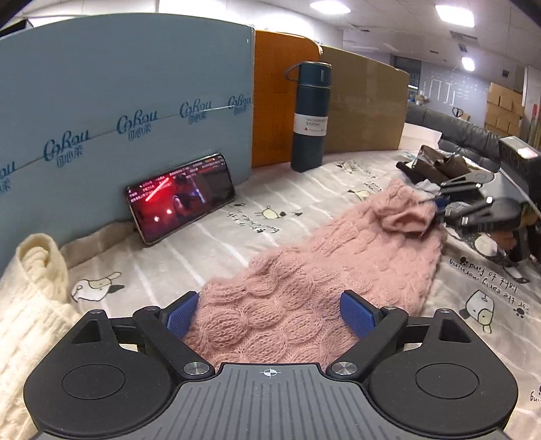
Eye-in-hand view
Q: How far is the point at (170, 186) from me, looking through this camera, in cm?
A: 29.2 cm
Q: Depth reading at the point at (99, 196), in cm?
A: 22.8 cm
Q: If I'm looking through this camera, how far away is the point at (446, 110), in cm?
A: 455.1 cm
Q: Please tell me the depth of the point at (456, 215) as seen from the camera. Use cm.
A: 21.9 cm
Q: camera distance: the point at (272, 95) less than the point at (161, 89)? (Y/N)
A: N
